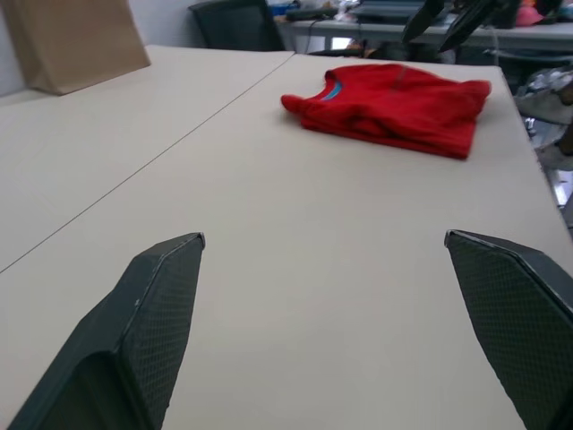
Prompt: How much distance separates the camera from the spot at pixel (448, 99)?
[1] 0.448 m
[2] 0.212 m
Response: 1

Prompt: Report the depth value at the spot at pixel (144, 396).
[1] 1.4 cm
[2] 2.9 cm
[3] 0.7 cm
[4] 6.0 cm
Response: 4

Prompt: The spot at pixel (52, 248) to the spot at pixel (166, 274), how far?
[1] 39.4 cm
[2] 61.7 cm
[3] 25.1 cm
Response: 3

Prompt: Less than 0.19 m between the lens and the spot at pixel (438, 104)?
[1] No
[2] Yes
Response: 1

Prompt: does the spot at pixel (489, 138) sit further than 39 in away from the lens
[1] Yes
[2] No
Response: 2

